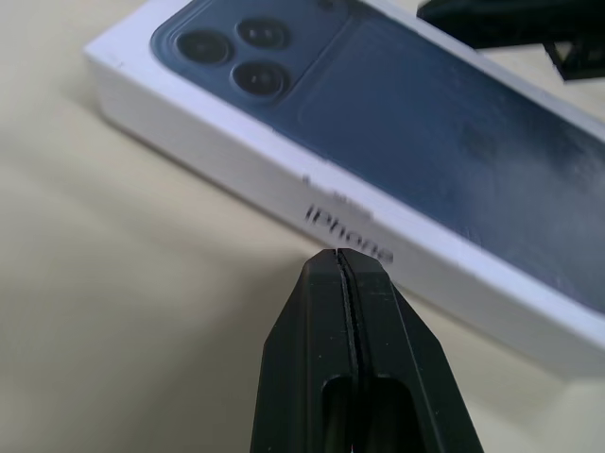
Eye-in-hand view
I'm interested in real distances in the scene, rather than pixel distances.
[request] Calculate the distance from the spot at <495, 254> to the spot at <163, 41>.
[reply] 105 mm
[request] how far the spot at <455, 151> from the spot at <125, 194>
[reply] 95 mm
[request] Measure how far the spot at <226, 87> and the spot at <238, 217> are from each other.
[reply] 36 mm
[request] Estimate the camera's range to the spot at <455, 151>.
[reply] 107 mm
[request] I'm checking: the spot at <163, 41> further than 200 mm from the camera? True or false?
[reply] false
